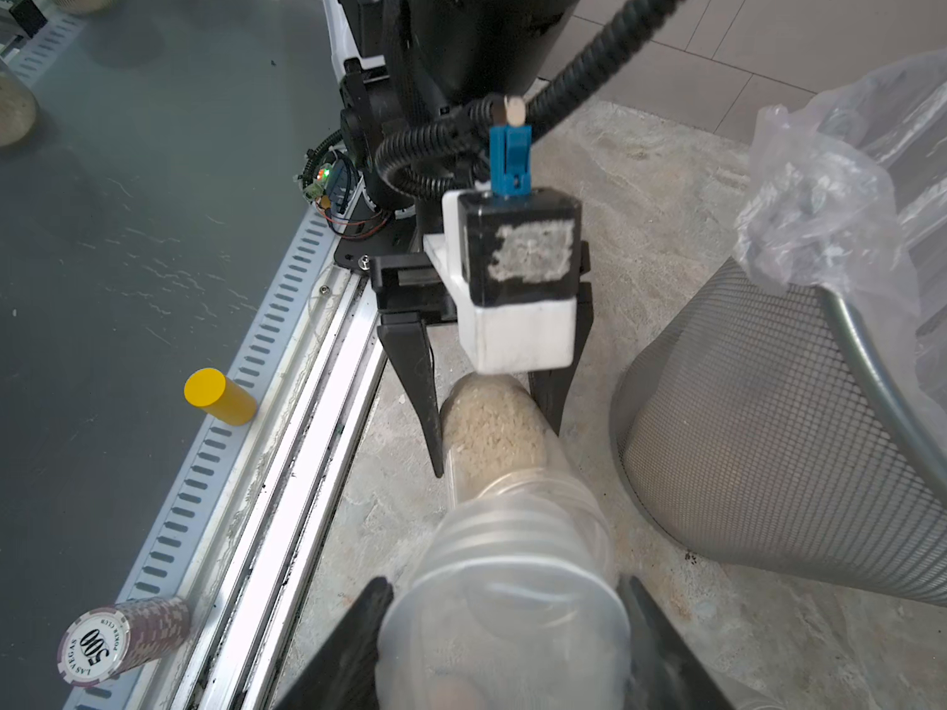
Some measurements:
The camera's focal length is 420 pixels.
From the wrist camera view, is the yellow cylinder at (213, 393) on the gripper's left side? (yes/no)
Yes.
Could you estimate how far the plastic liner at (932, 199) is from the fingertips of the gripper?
About 0.343 metres.
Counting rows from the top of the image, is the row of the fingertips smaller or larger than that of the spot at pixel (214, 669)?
Smaller.
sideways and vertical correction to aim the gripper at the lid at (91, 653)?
Left 0.258 metres, down 0.190 metres.
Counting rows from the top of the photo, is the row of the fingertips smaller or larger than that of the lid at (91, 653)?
Smaller.
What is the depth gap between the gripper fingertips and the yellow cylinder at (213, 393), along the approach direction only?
About 0.223 metres.
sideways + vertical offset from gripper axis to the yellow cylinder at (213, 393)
Left 0.225 metres, down 0.087 metres.
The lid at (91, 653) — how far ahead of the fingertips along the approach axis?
About 0.097 metres.
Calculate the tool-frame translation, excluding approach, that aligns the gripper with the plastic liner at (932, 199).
Right 0.265 metres, up 0.052 metres.
